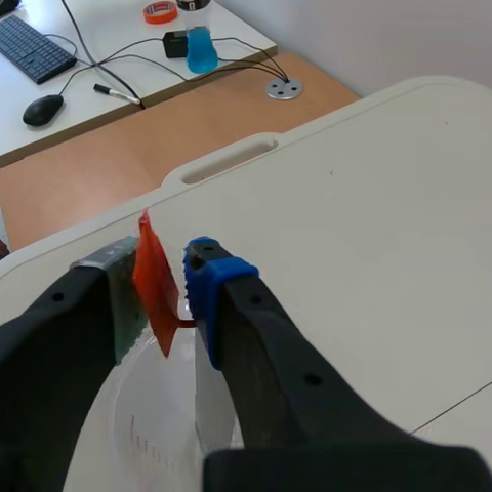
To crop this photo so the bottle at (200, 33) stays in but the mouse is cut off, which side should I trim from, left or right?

Left

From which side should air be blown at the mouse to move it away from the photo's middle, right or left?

Right

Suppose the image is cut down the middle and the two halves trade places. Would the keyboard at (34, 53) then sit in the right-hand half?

Yes

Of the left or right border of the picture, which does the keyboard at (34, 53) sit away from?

Right

